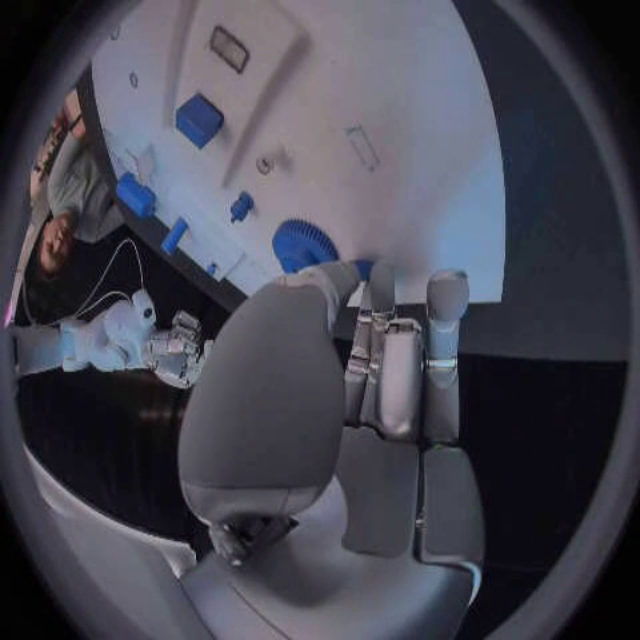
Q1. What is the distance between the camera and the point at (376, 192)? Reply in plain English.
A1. 91 mm.

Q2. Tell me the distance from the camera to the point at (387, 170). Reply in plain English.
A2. That's 78 mm.

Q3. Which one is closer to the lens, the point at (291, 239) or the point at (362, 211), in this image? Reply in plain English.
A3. The nearer one is the point at (362, 211).

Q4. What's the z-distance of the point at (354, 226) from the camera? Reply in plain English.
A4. It's about 117 mm away.

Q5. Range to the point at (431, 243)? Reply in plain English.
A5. The point at (431, 243) sits about 99 mm away.

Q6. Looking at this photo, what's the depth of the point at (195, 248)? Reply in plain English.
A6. The camera is 234 mm from the point at (195, 248).

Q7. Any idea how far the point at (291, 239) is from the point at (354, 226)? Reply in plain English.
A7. I'd say 50 mm.

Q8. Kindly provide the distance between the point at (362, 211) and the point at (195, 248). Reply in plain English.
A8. My estimate is 260 mm.

